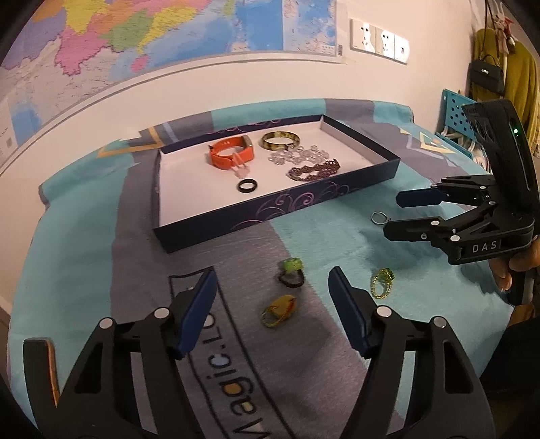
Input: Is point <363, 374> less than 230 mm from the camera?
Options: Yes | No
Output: Yes
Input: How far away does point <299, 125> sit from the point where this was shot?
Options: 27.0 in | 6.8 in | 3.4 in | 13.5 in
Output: 13.5 in
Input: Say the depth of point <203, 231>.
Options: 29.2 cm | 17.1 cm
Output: 17.1 cm
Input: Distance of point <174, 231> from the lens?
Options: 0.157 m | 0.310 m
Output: 0.157 m
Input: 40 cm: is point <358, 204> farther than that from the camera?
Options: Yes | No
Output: No
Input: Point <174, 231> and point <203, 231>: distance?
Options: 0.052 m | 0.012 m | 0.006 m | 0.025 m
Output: 0.025 m
